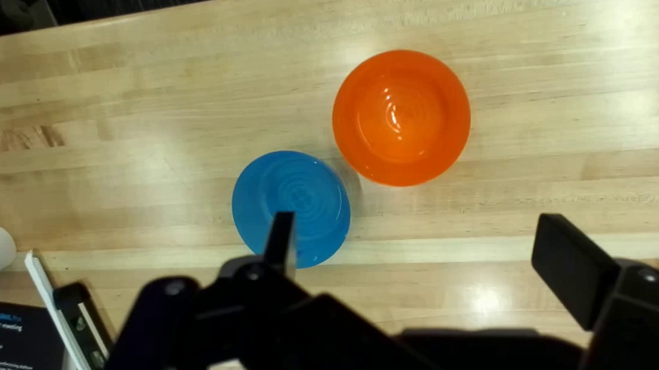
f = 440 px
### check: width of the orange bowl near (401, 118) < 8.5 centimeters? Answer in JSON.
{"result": false}

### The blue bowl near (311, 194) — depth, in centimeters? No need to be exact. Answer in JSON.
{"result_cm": 46}

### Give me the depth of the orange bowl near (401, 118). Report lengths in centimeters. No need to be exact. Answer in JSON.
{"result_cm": 43}

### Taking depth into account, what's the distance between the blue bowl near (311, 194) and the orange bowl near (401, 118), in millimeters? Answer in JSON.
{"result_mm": 122}

